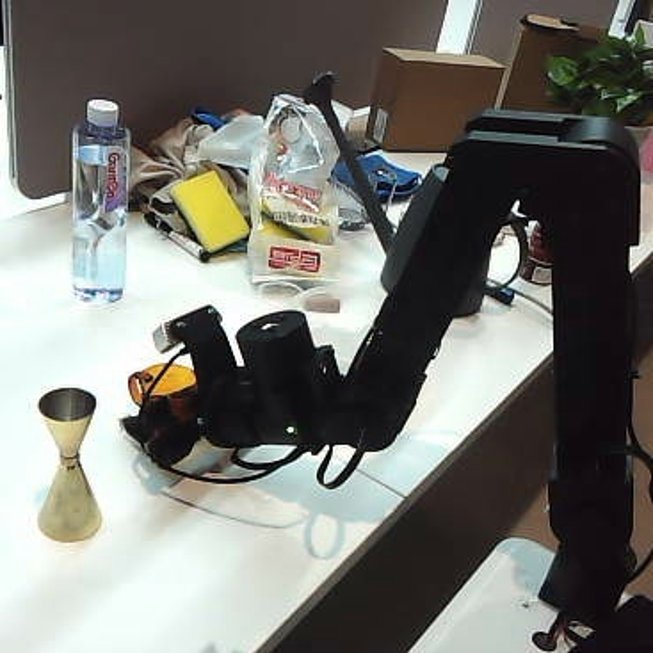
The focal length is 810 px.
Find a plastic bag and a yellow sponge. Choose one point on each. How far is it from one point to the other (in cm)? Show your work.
Plastic bag: pixel (292, 201), depth ~ 109.8 cm
Yellow sponge: pixel (205, 205), depth ~ 112.1 cm
Gap across the image ~ 12.1 cm
Depth gap = 112.1 - 109.8 = 2.3 cm
Total distance = sqrt(gap across the image**2 + depth gap**2) = sqrt(12.1**2 + 2.3**2) = 12.3 cm
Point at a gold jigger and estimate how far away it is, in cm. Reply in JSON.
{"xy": [72, 513], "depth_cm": 66.4}
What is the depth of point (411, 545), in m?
1.748
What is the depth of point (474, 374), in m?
0.981
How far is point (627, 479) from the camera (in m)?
0.606
